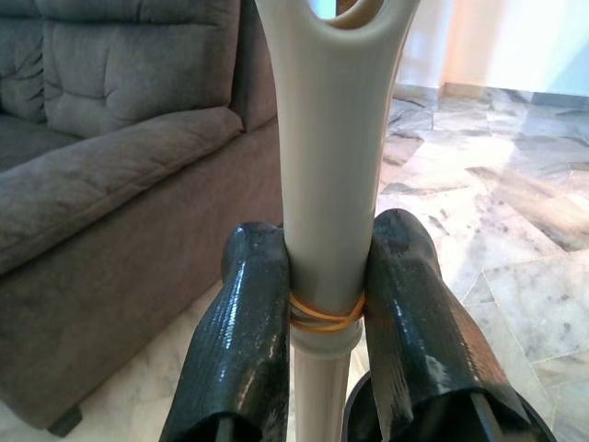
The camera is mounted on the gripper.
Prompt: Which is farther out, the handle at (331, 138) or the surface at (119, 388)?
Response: surface at (119, 388)

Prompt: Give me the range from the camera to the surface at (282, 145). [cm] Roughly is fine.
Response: 7

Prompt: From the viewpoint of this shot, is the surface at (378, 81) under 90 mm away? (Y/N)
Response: Y

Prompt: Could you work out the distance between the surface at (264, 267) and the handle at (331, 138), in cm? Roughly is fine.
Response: 3

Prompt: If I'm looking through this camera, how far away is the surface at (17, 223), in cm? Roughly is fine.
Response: 55

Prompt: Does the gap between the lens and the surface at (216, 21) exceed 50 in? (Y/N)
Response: N

